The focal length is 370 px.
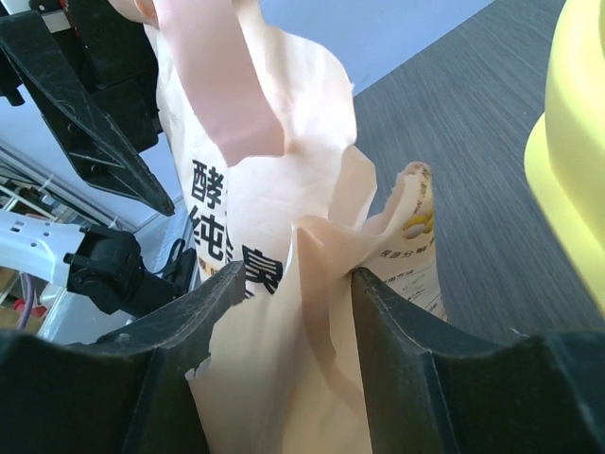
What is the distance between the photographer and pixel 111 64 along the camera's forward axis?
22.8cm

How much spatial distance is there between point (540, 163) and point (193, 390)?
0.207 metres

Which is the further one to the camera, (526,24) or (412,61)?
(412,61)

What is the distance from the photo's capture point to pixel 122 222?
0.802 m

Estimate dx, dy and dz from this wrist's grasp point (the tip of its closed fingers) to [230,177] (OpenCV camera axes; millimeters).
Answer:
(-27, -38, 1)

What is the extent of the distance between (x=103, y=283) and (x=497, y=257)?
1.372 feet

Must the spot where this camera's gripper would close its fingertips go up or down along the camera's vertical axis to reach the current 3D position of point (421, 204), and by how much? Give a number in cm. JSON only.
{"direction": "up", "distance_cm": 2.6}

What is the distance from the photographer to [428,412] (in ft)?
0.198

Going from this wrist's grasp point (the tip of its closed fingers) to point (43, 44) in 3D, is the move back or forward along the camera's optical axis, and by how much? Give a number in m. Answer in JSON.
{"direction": "forward", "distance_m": 0.041}

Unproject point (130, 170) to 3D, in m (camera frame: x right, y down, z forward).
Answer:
(-0.099, -0.032, 0.211)

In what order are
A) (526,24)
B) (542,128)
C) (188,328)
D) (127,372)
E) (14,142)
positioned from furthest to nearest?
(14,142) > (526,24) > (542,128) > (188,328) > (127,372)

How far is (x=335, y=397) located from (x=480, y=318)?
166 mm

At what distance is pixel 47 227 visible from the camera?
438 millimetres

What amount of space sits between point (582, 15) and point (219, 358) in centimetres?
18.2

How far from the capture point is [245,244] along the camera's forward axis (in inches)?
6.00

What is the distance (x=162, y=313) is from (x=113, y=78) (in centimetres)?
20.1

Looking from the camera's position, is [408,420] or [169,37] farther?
[169,37]

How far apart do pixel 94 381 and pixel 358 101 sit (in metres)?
0.549

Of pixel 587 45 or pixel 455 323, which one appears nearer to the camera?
pixel 587 45

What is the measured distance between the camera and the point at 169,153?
0.720m

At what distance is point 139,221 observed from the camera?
817 mm

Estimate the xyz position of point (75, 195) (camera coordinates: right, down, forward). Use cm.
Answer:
(-46.2, -6.3, 74.2)

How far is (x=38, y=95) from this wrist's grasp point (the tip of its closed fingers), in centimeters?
18.0

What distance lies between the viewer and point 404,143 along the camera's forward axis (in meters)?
0.424

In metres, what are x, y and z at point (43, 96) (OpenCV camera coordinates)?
(-0.146, -0.073, 0.206)

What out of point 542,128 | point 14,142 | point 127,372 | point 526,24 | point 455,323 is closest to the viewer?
point 127,372

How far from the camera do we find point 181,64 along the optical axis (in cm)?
13.6
